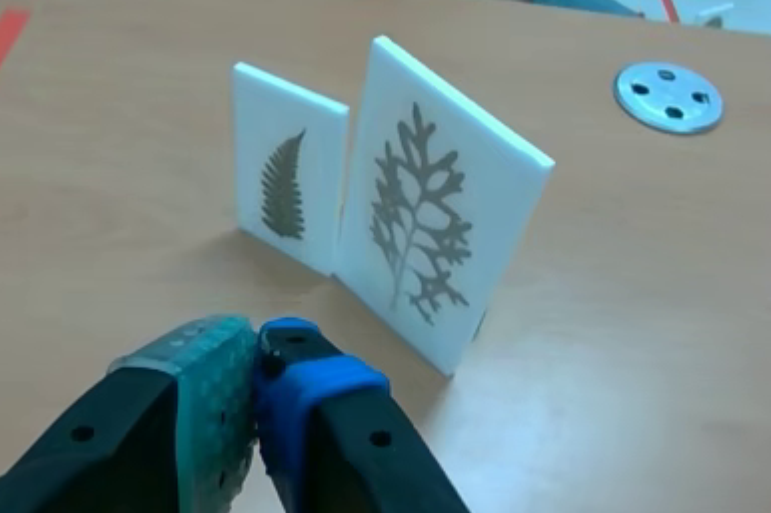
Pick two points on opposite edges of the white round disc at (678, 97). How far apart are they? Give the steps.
Actual span ≈ 7.8 cm
Opposite edges: (616, 97), (722, 97)
Span in the image = 722 − 616 = 106 px
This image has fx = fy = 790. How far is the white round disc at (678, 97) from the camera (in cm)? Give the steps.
Distance = focal length × actual span / span in the image = 790 × 7.8 / 106 = 58.1 cm
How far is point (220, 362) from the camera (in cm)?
11.5
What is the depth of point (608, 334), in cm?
43.4
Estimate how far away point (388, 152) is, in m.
0.35
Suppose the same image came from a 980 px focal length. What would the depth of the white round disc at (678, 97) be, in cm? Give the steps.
Distance = focal length × actual span / span in the image = 980 × 7.8 / 106 = 72.1 cm
